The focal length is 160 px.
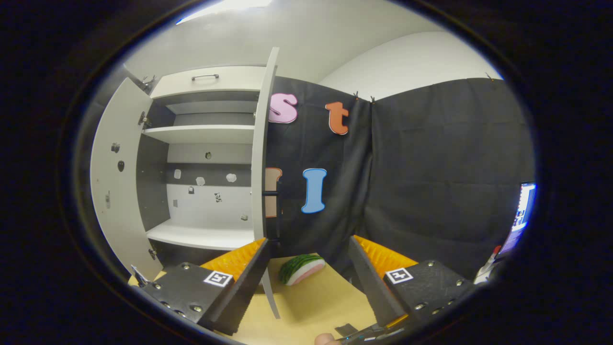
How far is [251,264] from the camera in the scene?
0.094m

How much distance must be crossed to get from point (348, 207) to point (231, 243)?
2.128 ft

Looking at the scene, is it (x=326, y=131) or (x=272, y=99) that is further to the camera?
(x=326, y=131)

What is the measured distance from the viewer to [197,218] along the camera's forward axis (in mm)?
519

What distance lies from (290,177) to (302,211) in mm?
207

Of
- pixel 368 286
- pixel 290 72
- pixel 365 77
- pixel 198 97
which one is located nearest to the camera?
pixel 368 286

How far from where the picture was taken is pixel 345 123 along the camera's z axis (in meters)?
0.843

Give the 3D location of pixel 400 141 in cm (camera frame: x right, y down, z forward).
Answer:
(53.0, -22.4, 72.7)

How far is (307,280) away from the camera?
2.013 ft

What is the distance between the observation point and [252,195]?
0.645 feet

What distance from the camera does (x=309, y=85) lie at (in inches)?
29.63

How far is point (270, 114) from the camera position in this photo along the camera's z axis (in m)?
0.658

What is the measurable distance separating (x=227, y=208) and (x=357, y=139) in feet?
2.654

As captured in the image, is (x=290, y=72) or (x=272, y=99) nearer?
(x=272, y=99)

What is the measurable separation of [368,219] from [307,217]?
0.379 m

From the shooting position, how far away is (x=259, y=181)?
7.92 inches

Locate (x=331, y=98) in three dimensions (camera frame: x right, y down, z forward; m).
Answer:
(0.148, -0.534, 0.809)

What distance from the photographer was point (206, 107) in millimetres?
430

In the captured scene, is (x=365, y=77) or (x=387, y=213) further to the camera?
(x=365, y=77)

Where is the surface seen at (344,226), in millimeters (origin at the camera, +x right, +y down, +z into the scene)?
(219, 335, 834)

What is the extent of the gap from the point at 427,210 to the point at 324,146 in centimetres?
65.7

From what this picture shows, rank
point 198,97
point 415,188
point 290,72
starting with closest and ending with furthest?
point 198,97 < point 415,188 < point 290,72

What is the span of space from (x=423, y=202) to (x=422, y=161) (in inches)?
9.33
